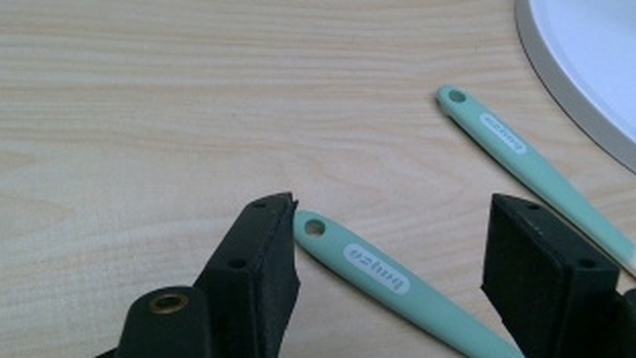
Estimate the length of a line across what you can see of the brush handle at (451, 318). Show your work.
True span ≈ 1.2 cm
Edges: (439, 337), (458, 308)
Apparent span = √((458 - 439)² + (337 - 308)²) = 35 px
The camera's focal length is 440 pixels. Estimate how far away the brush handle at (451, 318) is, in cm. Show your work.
Depth = focal length × true span / apparent span = 440 × 1.2 / 35 = 15.1 cm
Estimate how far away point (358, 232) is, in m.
0.159
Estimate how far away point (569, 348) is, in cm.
8.2
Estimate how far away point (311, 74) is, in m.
0.190
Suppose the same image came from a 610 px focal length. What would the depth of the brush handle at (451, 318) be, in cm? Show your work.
Depth = focal length × true span / apparent span = 610 × 1.2 / 35 = 20.9 cm
